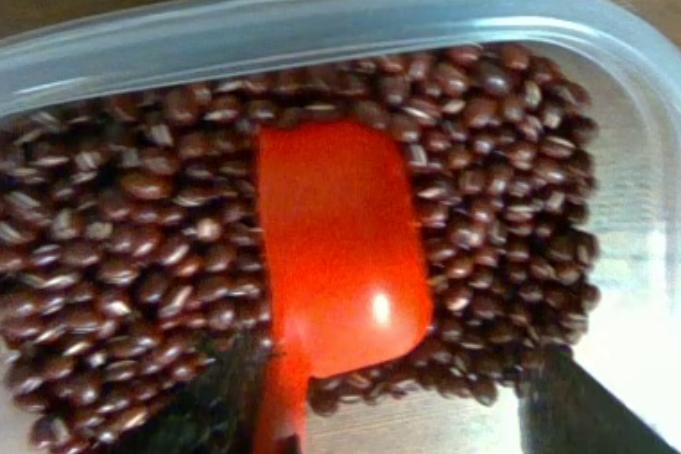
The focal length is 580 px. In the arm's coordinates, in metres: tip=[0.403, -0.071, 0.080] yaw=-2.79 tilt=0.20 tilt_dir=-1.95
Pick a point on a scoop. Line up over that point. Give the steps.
Scoop: at (334, 192)
Spot straight below the gripper: (389, 307)
Gap right in the picture ≈ -0.010 m
Gap up in the picture ≈ 0.021 m
Picture right, in the arm's axes = (cos(yaw), sin(yaw)) = (cos(-2.79), sin(-2.79)) = (-0.939, -0.344)
Picture up, in the arm's axes = (-sin(yaw), cos(yaw)) = (0.344, -0.939)
Move = gap right * picture right + gap up * picture up = -0.010 * (-0.939, -0.344) + 0.021 * (0.344, -0.939) = (0.017, -0.016) m
New position = tip + move = (0.403, -0.071) + (0.017, -0.016) = (0.420, -0.087) m
Length of the move = sqrt(0.017^2 + (-0.016)^2) = 0.023 m
Lined up before moving (within 0.02 m)? 0.023 >= 0.02, so no
